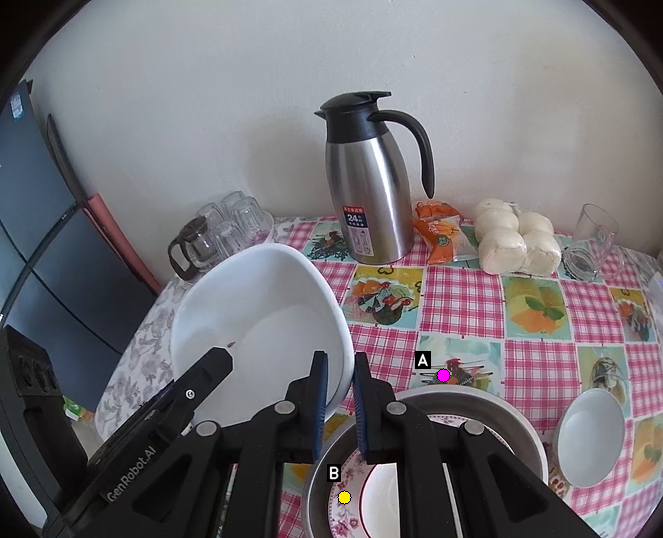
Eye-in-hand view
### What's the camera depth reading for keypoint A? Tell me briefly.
Its depth is about 0.282 m.

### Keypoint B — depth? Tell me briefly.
I'd estimate 0.182 m.

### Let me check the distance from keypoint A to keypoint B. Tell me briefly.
About 0.183 m apart.

